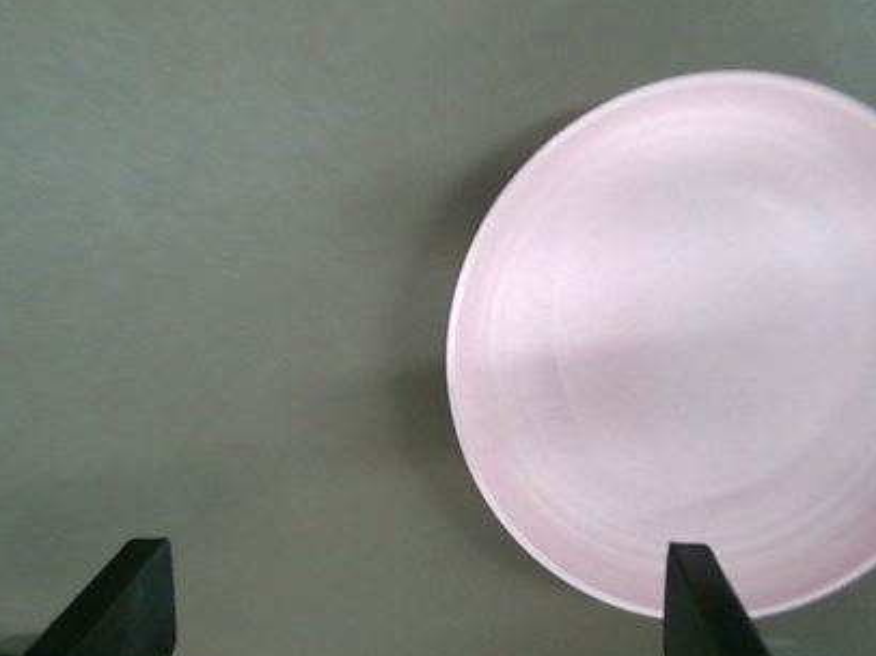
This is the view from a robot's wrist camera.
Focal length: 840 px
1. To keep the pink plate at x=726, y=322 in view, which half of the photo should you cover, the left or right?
left
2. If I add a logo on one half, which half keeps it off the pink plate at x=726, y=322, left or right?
left
